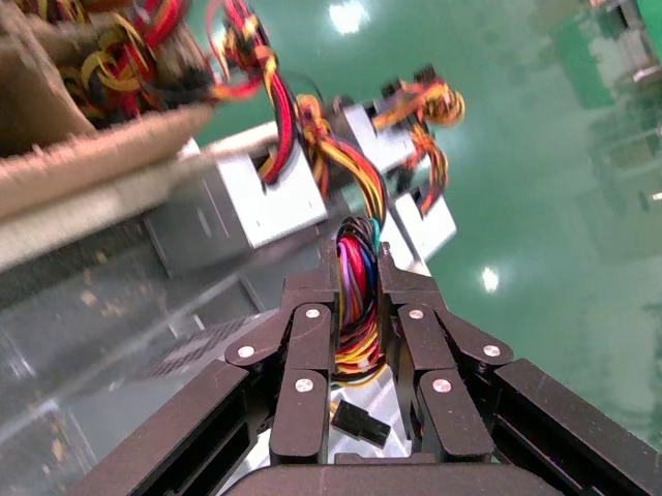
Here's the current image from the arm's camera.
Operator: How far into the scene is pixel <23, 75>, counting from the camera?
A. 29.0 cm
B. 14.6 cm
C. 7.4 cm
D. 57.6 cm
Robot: A.
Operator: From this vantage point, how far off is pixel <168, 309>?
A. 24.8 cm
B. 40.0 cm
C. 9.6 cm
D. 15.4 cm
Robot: B.
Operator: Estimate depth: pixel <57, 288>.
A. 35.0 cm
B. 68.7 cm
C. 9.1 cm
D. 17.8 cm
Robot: A.
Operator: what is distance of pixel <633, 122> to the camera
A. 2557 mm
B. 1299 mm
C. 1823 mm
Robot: A.
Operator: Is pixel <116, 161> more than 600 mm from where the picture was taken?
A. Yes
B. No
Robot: B.
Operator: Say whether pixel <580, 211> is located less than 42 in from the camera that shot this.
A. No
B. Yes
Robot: A.
